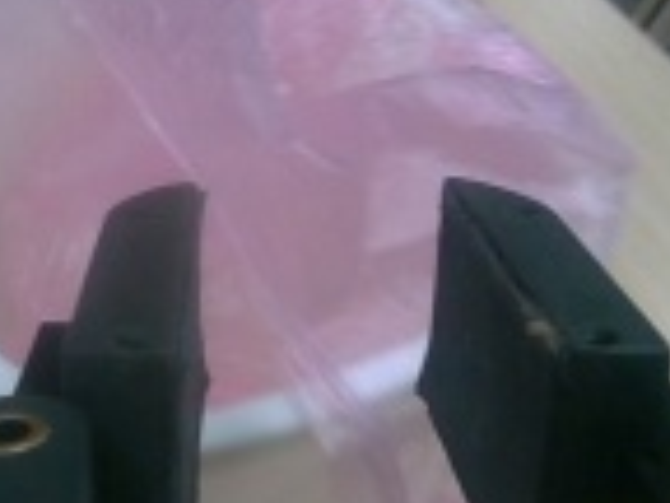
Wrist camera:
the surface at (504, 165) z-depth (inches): 6
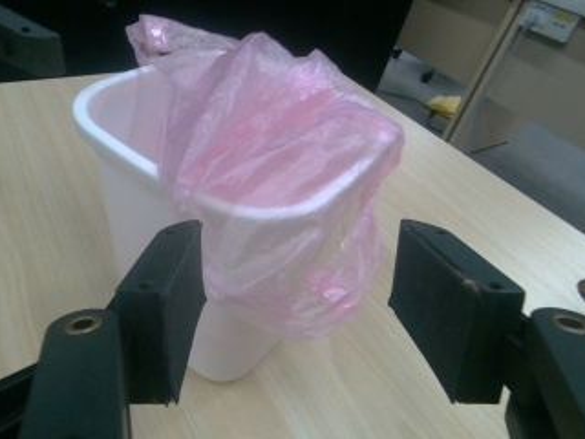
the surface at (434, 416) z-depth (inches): 10
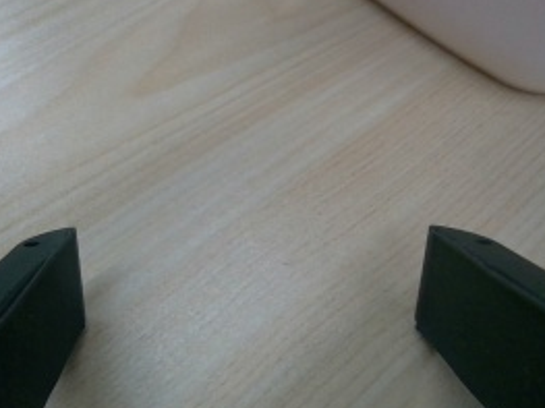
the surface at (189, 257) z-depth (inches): 4
